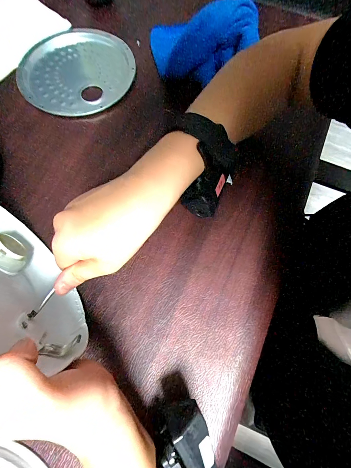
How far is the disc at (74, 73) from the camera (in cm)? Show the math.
Edges: (16, 73), (136, 73)
True span ≈ 19.6 cm
Span in the image = 136 - 16 = 120 px
Focal length ≈ 240 px
Distance = focal length · true span / span in the image = 240 · 19.6 / 120 = 39.2 cm
